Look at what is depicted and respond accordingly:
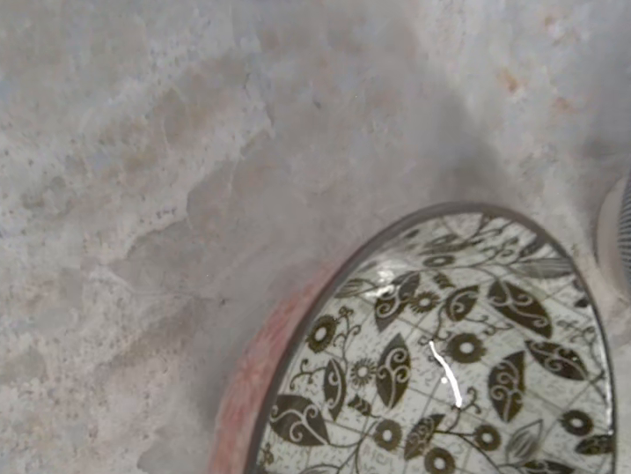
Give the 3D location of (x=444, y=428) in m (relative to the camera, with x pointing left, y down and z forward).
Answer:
(-0.037, 0.053, 0.174)

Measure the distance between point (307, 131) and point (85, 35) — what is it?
0.218ft

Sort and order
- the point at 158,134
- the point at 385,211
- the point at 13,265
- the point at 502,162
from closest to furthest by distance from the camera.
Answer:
the point at 13,265 < the point at 158,134 < the point at 385,211 < the point at 502,162

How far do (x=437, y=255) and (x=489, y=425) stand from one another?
0.05 m

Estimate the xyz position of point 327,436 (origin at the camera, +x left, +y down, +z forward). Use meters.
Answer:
(-0.003, 0.054, 0.166)

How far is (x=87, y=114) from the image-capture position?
0.15m

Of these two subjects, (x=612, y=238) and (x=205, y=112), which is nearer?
(x=205, y=112)

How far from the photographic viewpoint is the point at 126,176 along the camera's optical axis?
15.5 centimetres

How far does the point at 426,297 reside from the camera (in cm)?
17.3

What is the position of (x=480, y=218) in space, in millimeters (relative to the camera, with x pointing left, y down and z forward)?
(-39, -3, 153)

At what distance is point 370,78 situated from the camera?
0.19 meters

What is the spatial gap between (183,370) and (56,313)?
37mm

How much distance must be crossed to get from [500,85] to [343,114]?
0.214 feet

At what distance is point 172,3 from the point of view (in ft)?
0.54

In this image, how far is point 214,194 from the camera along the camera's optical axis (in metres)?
0.17

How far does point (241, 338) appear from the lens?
16.9cm

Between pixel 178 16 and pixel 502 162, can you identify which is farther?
pixel 502 162

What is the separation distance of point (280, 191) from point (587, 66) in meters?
0.14

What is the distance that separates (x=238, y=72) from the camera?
0.17 metres

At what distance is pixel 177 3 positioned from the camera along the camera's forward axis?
0.541 ft

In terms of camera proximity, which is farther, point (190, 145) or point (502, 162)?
point (502, 162)

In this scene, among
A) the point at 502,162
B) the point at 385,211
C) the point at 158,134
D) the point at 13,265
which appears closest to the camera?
the point at 13,265

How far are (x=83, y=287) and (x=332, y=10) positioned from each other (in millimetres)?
107
